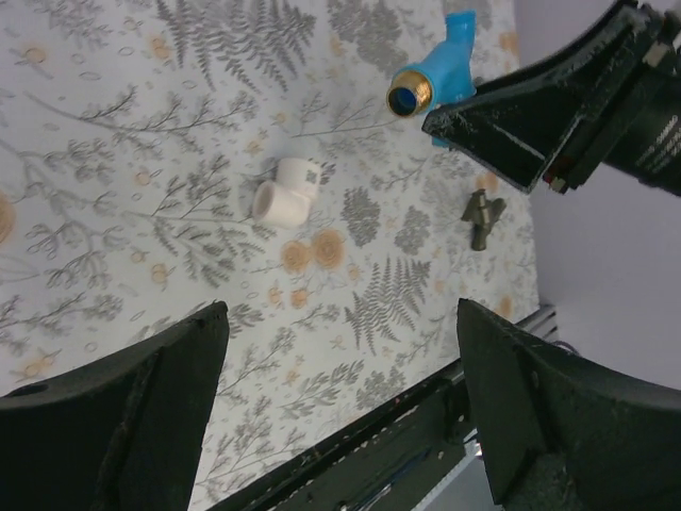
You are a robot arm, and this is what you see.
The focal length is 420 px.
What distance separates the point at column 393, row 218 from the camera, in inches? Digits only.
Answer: 18.7
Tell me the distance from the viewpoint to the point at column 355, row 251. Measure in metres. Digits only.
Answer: 0.434
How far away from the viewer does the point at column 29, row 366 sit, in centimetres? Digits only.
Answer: 24.2
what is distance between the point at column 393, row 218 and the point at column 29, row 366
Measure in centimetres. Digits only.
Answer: 35.1
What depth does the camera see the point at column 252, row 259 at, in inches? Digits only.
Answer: 13.7
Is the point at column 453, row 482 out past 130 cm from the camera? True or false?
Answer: false
